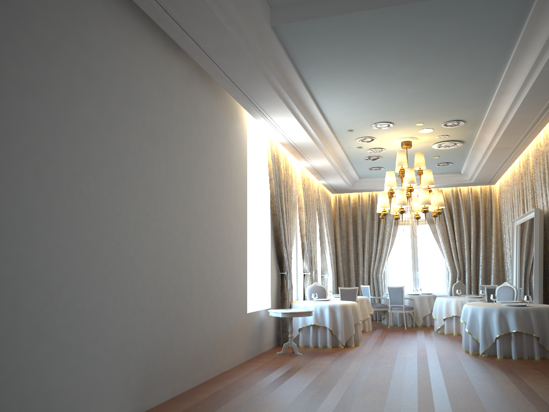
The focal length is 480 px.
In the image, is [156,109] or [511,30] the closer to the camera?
[156,109]

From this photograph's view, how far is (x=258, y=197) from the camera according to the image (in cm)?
967

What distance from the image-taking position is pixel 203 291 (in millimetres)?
6390

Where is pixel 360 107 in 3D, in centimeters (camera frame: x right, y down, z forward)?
(152, -174, 842)

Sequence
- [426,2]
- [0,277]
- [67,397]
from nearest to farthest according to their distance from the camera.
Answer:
1. [0,277]
2. [67,397]
3. [426,2]

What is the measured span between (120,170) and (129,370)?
1967mm

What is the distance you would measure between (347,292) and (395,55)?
6.26 m

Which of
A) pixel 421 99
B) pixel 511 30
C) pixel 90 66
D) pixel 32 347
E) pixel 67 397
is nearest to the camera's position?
pixel 32 347

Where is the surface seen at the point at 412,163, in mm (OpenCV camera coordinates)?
(3668, -1132, 12633)

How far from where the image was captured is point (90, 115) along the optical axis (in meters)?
4.29

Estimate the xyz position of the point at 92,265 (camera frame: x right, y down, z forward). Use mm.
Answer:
(-1616, 531, 4221)

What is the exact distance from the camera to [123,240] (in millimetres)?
4691

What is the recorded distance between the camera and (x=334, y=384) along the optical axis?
6.08m

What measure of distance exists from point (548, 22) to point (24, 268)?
593cm

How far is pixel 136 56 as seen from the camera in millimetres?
5080

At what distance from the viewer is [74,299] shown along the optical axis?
398cm

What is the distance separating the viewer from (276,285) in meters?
9.72

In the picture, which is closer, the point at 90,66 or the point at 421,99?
the point at 90,66

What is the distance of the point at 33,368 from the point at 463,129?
885 centimetres

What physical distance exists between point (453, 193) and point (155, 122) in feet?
38.1

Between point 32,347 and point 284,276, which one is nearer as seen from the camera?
point 32,347

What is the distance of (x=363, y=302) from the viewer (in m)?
12.0

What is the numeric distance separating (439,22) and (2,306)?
17.4 feet
